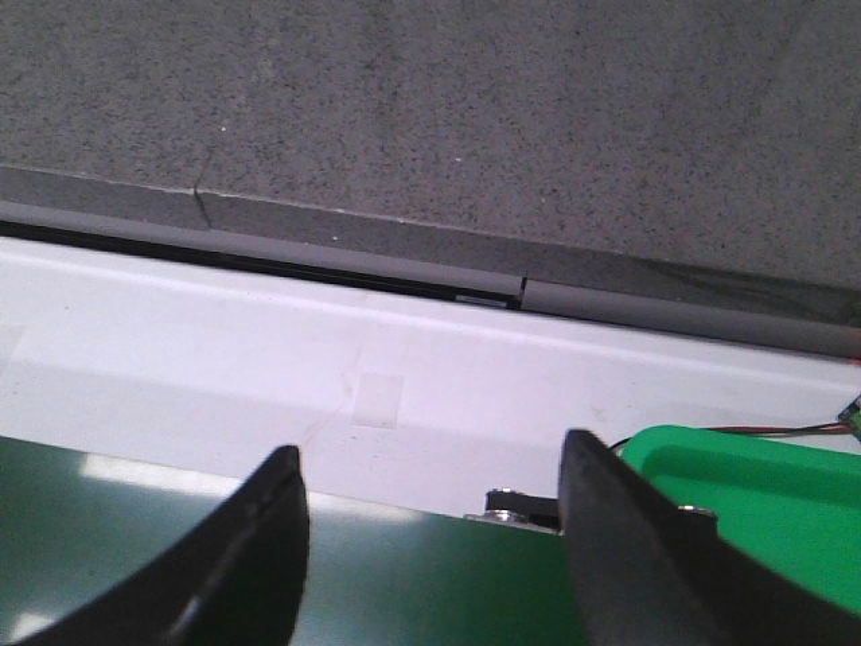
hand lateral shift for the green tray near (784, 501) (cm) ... right 21.8
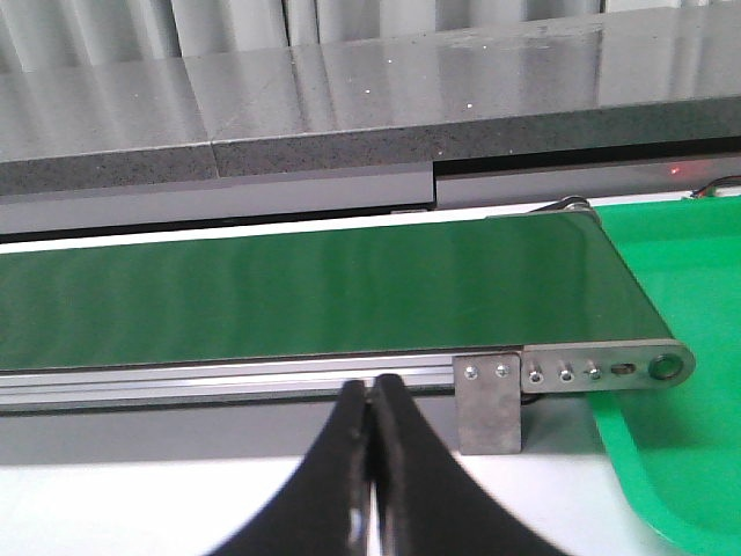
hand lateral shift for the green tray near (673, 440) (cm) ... right 16.1
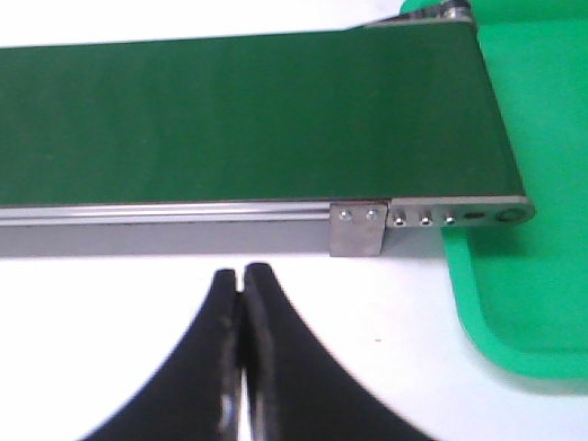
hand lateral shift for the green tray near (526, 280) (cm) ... right 17.8
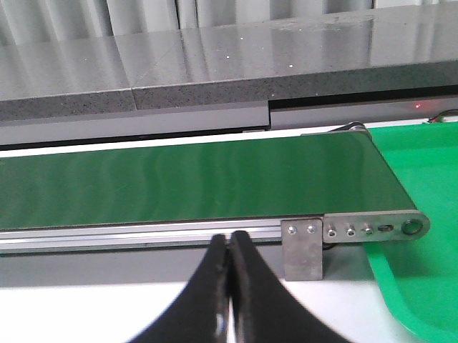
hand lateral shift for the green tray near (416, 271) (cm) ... right 16.2
